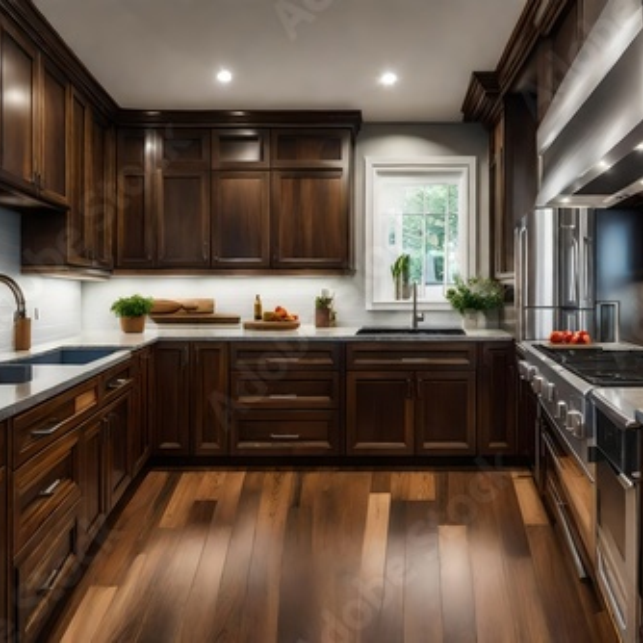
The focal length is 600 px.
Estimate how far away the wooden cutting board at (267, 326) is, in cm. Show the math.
Edges: (242, 325), (299, 325)
Physical span ≈ 39.2 cm
Apparent span = 299 - 242 = 57 px
Depth = focal length * physical span / apparent span = 600 * 39.2 / 57 = 412.6 cm
